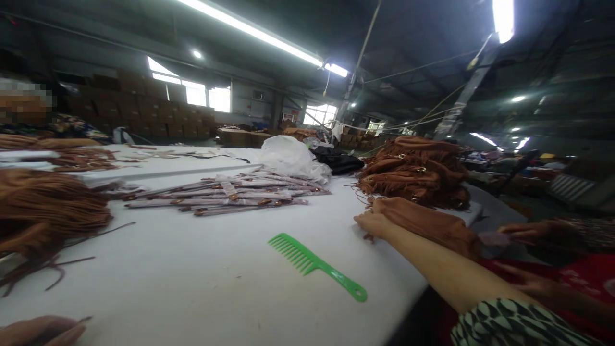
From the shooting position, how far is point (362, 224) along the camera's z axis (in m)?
0.446

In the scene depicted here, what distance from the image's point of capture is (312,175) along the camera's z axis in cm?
82.9

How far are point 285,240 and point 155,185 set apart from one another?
55.7 cm

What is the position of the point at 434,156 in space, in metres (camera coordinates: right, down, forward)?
(0.721, -0.118, 0.821)

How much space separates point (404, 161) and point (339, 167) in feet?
1.266

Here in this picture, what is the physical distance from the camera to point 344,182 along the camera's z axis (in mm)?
959

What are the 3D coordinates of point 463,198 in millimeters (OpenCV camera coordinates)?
(832, 171, 776)

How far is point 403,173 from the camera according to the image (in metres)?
0.819

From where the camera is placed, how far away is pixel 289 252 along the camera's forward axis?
36.9 cm

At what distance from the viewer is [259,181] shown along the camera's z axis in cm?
69.7

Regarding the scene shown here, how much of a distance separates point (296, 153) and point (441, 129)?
3.539ft

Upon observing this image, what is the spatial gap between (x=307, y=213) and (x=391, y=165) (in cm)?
65.7

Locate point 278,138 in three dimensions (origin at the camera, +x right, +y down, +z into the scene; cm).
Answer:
(-11.4, -23.6, 77.9)

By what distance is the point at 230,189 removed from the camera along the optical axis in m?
0.580

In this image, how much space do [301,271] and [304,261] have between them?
2.5 centimetres

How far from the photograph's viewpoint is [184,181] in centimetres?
63.0

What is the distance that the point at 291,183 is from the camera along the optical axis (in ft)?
2.449

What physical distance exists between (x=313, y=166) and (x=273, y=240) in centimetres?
54.6
